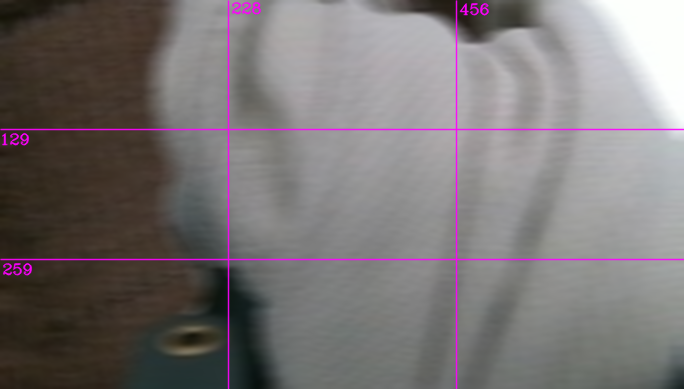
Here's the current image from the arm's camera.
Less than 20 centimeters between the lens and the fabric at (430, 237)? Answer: Yes.
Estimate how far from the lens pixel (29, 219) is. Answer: 35.2 centimeters.
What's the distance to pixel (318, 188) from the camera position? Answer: 7.2 centimeters.
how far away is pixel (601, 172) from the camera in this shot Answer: 7.1 centimeters.
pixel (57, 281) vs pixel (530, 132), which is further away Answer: Pixel (57, 281).
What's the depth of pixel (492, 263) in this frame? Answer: 7.0 centimeters.
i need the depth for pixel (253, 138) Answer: 8.0 centimeters.
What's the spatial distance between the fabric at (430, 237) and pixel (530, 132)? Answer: 1.6 centimeters.
